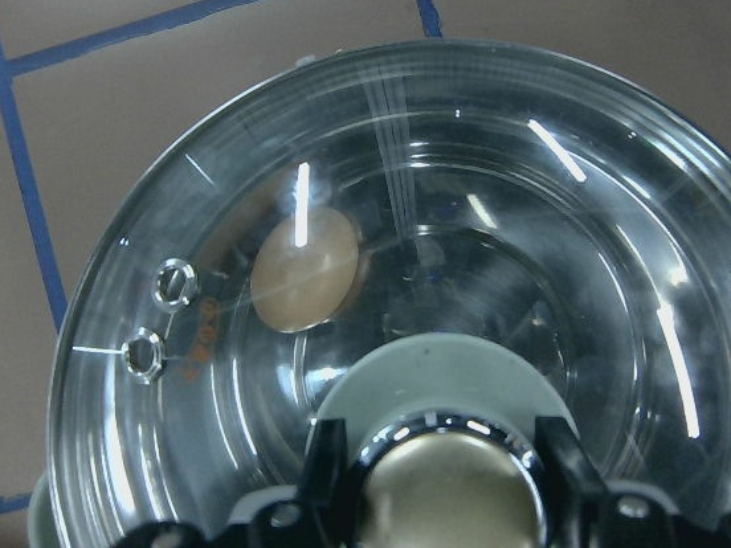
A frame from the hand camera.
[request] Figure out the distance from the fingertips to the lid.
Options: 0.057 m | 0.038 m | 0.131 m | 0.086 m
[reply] 0.131 m
